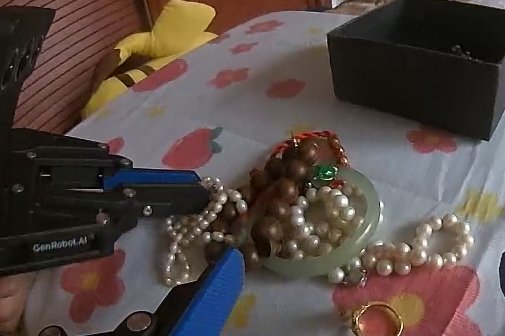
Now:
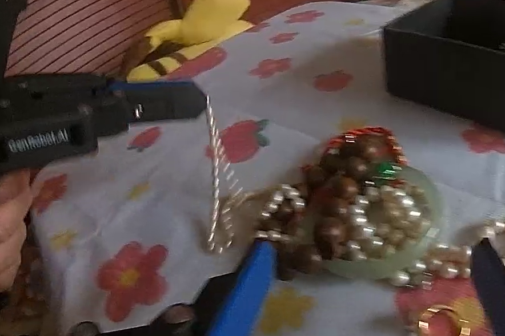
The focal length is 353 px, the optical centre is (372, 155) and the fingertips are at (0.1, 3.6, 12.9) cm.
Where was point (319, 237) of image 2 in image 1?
[257, 235]
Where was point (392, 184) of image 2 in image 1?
[332, 185]
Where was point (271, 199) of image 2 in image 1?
[217, 201]
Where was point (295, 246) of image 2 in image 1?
[237, 246]
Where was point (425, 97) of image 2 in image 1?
[372, 101]
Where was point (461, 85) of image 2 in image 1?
[406, 88]
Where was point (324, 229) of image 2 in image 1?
[262, 227]
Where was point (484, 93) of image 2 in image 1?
[428, 95]
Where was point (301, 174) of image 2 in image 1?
[248, 179]
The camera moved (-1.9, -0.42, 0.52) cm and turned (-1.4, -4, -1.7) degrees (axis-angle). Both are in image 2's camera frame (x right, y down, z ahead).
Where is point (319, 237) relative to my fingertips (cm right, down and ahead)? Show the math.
Match in image 1: (257, 235)
Lens distortion: too large to triangulate
Estimated depth ~ 14.8 cm
Right of the camera = (x - centre x) * depth / focal length = (319 - 372) * 14.8 / 353 = -2.2 cm
Down from the camera = (y - centre y) * depth / focal length = (237 - 155) * 14.8 / 353 = 3.4 cm
From the fingertips = (right, down, depth) - fingertips = (-2.2, 3.4, 14.8) - (0.1, 3.6, 12.9) = (-2.3, -0.2, 1.9) cm
Would closing now pinch that exact spot? no
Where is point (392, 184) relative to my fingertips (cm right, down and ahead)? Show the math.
Match in image 1: (332, 185)
Lens distortion: small
Without the rotation = (332, 185) rotated by (1.4, 4, 1.7) degrees = (356, 175)
Parallax in x = 356 - 392 = -36 px
Pixels from centre = 356 - 372 = -16 px
Depth = (focal length * move right - pixels from centre * move ahead) / parallax = (353 * (-1.9) - (-16) * 0.52) / (-36) = (-670.7 - (-8.32)) / (-36) = -662.38 / (-36) = 18.4 cm
Right of the camera = (x - centre x) * depth / focal length = (392 - 372) * 18.4 / 353 = 1.0 cm
Down from the camera = (y - centre y) * depth / focal length = (184 - 155) * 18.4 / 353 = 1.5 cm
From the fingertips = (right, down, depth) - fingertips = (1.0, 1.5, 18.4) - (0.1, 3.6, 12.9) = (0.9, -2.1, 5.5) cm
Would closing now pinch that exact spot? no
